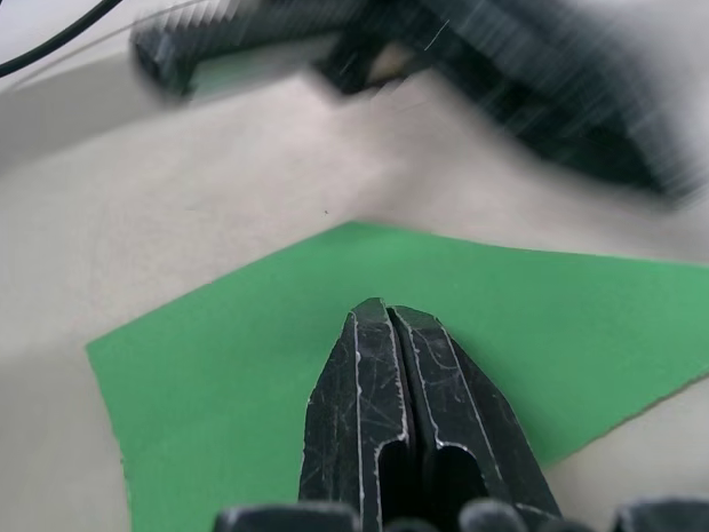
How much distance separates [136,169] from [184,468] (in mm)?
119

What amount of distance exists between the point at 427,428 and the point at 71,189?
0.17m

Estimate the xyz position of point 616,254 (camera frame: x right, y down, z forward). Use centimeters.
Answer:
(6.2, -0.3, 10.5)

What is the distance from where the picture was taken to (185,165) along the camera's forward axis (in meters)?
0.17

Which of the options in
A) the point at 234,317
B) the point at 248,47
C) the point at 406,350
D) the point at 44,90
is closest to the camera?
the point at 406,350

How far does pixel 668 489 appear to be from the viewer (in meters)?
0.08

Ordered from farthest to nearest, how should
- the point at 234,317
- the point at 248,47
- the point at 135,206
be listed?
the point at 135,206, the point at 234,317, the point at 248,47

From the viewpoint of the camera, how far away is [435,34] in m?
0.10

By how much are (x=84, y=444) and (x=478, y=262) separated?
4.25 inches

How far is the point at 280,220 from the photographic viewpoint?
140 millimetres

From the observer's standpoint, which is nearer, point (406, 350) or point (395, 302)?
point (406, 350)

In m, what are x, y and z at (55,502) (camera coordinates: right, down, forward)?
(-0.069, 0.055, 0.103)

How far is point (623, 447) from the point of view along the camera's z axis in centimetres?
8.5

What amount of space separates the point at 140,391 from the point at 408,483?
83 millimetres

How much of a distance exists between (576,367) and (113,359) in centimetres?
11.7

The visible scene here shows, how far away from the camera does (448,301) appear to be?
11.0 cm

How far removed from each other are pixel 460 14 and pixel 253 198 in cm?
8.3

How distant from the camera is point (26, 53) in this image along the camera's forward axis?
247 mm

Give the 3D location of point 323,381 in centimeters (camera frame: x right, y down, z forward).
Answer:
(-0.5, 1.9, 7.5)

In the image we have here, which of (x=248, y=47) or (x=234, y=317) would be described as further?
(x=234, y=317)

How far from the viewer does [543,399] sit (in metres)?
0.09

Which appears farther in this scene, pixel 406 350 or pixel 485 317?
pixel 485 317

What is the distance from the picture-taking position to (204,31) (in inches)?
3.59
